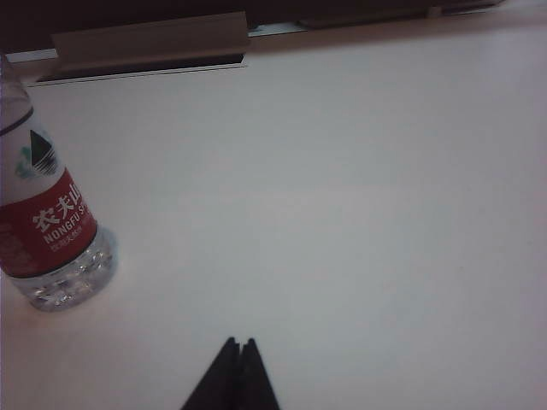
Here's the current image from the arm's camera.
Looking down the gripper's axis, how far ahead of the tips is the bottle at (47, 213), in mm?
approximately 129 millimetres

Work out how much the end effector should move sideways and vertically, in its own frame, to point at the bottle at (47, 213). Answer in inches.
5.1 inches left and 1.7 inches down

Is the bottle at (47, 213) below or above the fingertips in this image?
above

